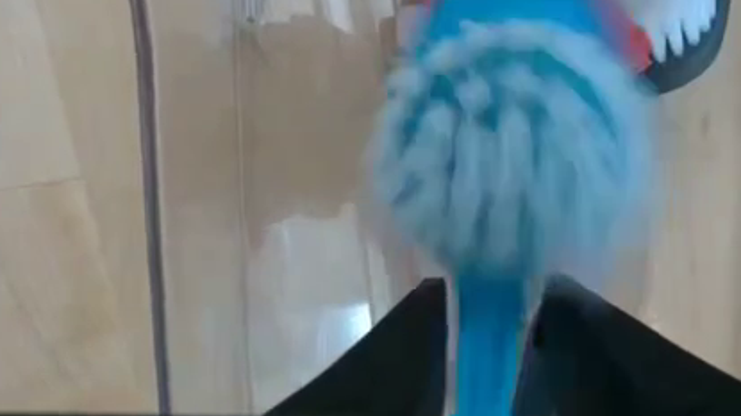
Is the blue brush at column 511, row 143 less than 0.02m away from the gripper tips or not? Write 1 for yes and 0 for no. 0
